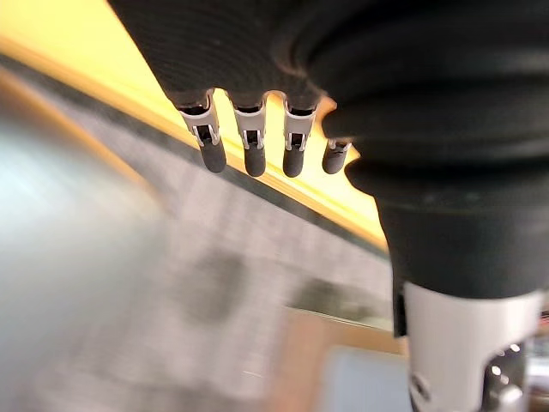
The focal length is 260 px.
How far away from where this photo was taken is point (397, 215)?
0.063 metres

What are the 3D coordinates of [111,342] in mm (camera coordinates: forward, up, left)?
(453, -222, 297)

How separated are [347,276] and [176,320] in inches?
19.45

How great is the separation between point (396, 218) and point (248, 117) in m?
0.093

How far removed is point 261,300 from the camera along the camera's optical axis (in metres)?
0.613

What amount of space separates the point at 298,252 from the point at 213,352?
30.3 cm

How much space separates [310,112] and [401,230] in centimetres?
8.1

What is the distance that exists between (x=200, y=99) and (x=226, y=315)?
1.760 ft

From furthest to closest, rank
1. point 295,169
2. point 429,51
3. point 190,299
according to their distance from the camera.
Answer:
1. point 190,299
2. point 295,169
3. point 429,51

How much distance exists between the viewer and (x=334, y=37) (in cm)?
5.5

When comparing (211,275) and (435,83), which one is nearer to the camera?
(435,83)

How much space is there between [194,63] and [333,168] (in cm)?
10.4

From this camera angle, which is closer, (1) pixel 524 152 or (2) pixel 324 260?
(1) pixel 524 152

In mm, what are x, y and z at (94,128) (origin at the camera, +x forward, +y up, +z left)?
(475, 158, 341)

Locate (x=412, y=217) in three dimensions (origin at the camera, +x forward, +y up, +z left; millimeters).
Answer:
(60, -1, -30)

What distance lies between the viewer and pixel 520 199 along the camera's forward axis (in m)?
0.048

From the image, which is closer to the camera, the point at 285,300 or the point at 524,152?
the point at 524,152

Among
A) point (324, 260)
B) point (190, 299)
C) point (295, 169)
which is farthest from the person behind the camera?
point (324, 260)

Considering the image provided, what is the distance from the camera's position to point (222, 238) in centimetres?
58.0

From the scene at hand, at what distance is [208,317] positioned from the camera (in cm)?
54.2

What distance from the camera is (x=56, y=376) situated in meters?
0.408

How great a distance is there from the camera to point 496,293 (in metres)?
0.054

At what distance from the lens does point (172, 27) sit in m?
0.064
